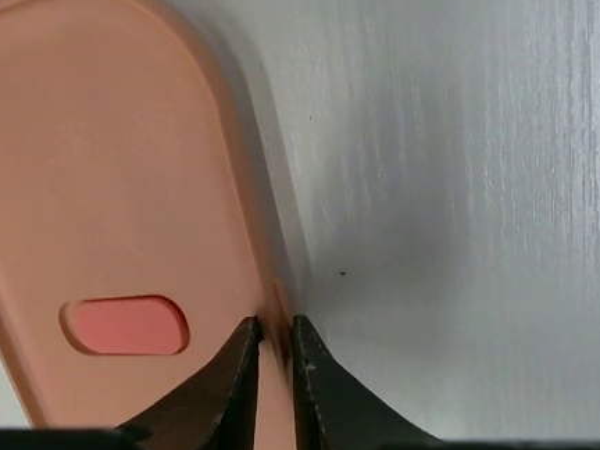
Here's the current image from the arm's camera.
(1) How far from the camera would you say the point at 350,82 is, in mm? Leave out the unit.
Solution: 126
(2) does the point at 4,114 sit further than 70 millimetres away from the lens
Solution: Yes
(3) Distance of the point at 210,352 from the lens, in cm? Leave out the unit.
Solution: 15.7
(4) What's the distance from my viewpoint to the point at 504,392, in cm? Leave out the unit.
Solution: 14.0
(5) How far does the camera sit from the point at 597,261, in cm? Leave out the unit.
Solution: 12.2
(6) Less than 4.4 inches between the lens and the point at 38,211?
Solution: No
